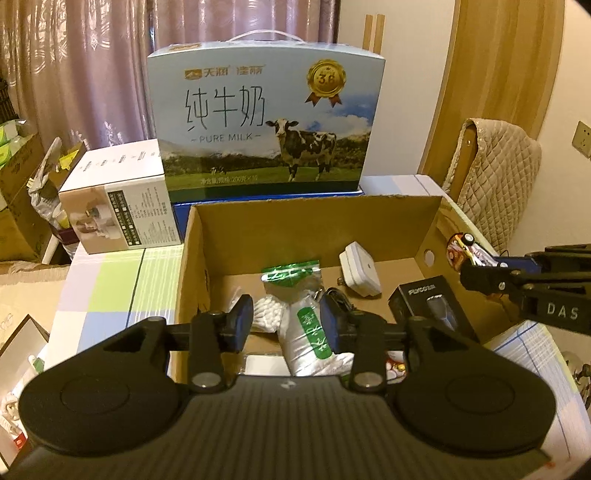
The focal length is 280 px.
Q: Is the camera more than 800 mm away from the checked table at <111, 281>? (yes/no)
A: no
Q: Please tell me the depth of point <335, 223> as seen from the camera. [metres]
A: approximately 0.34 m
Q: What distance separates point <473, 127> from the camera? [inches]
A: approximately 20 in
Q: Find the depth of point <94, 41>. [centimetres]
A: approximately 80 cm
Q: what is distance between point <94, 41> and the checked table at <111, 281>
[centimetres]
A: approximately 125 cm
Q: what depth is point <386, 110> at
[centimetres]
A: approximately 74 cm
